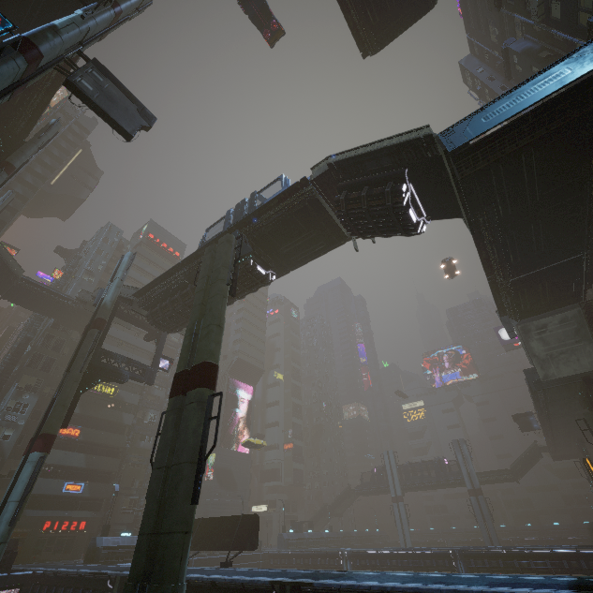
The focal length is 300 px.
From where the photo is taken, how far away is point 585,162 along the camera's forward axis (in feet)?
43.9

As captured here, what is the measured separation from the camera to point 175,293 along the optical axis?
79.1 ft

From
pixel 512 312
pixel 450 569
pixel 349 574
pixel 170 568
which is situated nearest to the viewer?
pixel 170 568

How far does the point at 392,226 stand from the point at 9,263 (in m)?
44.7

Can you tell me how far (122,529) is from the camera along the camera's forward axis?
39.9 m

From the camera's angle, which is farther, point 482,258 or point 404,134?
point 482,258

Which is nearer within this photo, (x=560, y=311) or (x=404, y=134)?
(x=404, y=134)

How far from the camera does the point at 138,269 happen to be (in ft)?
186

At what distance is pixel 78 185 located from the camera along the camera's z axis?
59.7 meters

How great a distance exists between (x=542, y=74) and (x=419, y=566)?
4500 cm

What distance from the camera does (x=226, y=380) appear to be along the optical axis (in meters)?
65.2

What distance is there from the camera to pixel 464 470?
53.9 meters

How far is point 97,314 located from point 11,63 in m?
19.3

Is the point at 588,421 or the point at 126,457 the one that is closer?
the point at 588,421

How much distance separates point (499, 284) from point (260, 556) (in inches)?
1895

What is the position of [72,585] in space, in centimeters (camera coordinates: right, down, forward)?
(-1618, 2081, 2173)

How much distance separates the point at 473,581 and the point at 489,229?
51.3 feet

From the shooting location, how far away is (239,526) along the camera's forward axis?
21.8 metres

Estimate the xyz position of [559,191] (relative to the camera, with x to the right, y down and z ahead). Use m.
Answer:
(12.65, -5.06, 14.35)

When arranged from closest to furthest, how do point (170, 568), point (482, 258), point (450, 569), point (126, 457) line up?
point (170, 568) < point (482, 258) < point (450, 569) < point (126, 457)

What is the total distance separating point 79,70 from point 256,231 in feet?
37.5

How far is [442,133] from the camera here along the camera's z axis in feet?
42.4

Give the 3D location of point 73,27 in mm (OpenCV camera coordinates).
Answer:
(-9842, -11883, 13269)
